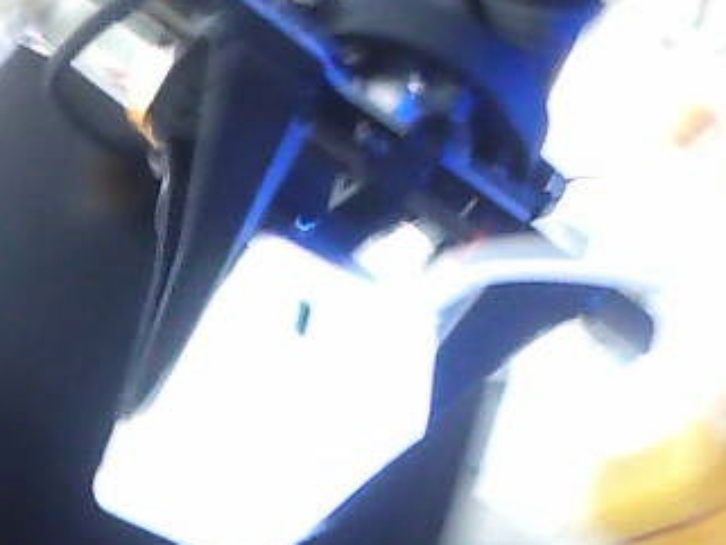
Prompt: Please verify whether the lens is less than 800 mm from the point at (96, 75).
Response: Yes.

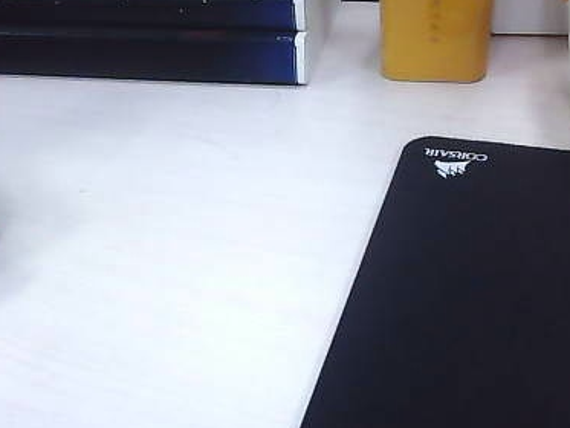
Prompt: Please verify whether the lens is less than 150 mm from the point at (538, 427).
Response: No.

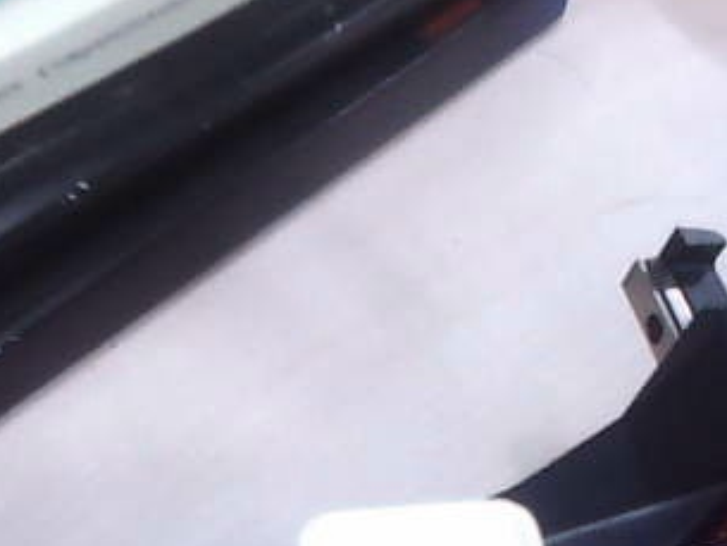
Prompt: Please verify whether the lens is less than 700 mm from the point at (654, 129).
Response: Yes.

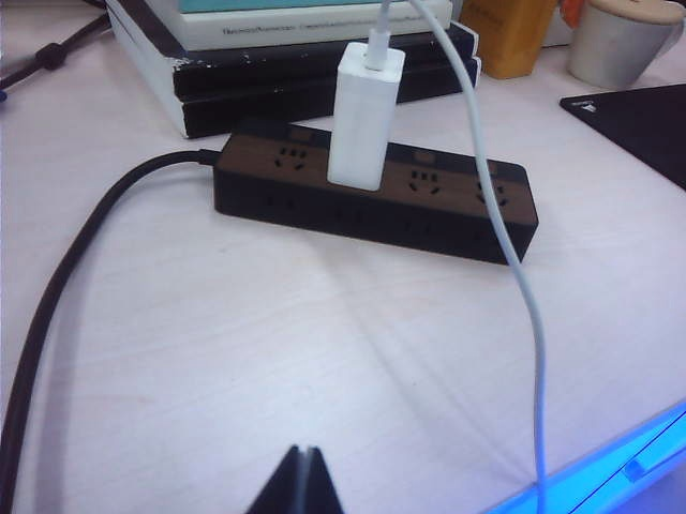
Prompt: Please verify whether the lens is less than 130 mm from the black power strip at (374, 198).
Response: No.

